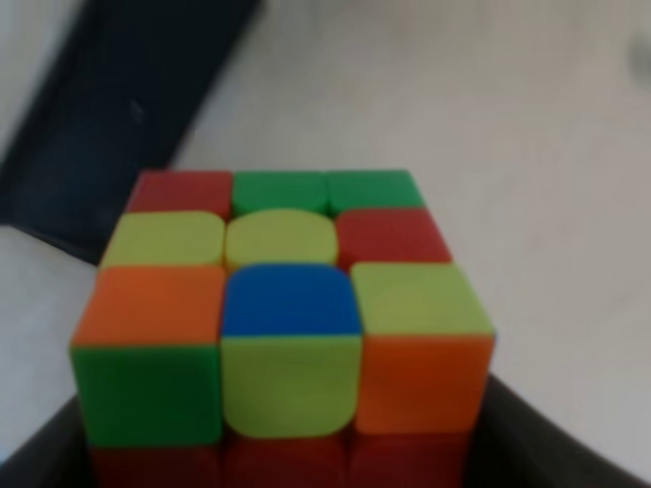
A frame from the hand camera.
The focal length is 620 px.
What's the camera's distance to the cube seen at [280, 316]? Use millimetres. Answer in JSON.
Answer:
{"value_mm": 85}
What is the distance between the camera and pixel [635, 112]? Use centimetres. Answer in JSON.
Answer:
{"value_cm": 30.9}
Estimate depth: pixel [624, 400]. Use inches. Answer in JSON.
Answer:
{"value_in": 12.8}
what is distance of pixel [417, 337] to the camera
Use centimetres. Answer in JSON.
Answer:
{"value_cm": 8.4}
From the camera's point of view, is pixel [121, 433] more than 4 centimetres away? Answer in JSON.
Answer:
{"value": true}
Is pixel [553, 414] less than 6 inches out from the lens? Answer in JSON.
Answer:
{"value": false}
